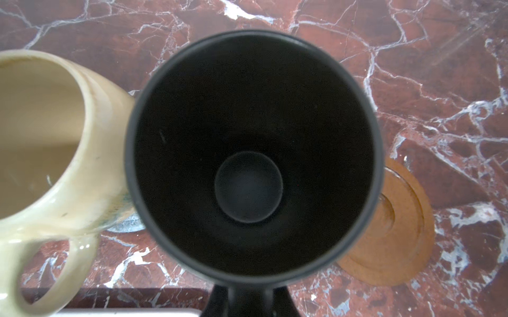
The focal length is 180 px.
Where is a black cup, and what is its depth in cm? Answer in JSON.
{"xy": [254, 163], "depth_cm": 15.0}
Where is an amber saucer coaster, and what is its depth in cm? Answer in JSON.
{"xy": [389, 255], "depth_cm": 15.6}
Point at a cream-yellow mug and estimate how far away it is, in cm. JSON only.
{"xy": [66, 110], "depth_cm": 13.1}
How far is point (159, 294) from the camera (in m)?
0.153
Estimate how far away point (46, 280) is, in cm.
15.3
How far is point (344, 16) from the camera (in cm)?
23.1
